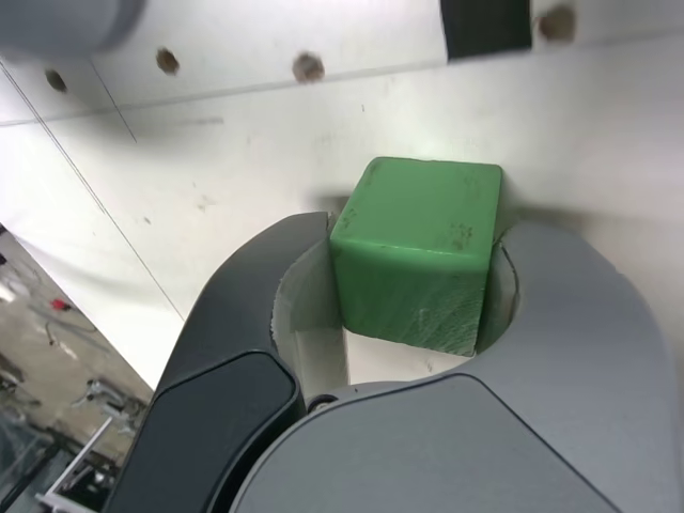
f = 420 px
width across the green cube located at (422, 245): 39 millimeters
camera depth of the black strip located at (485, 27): 100 millimeters
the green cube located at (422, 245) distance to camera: 100 millimeters
